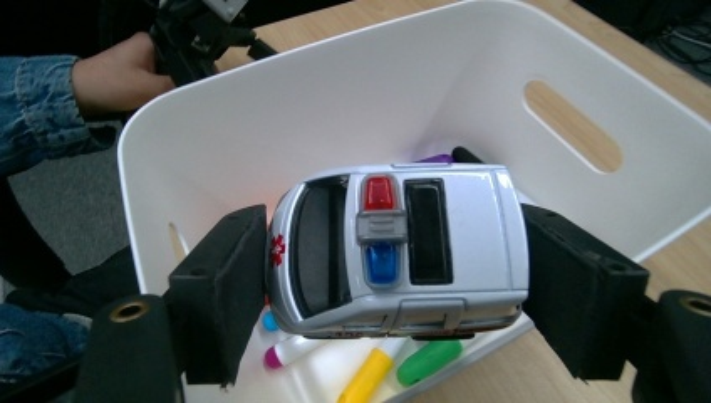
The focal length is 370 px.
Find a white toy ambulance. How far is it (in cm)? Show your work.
Position in the image: (399, 252)
Edges: (272, 251), (527, 251)
Span in pixels = 527 - 272 = 255 px
True span ≈ 5.8 cm
Distance = focal length × true span / span in pixels = 370 × 5.8 / 255 = 8.4 cm
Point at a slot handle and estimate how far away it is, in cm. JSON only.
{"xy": [576, 126], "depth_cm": 37.6}
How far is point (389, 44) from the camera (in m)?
0.232
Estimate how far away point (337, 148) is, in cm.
28.2
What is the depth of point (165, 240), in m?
0.178
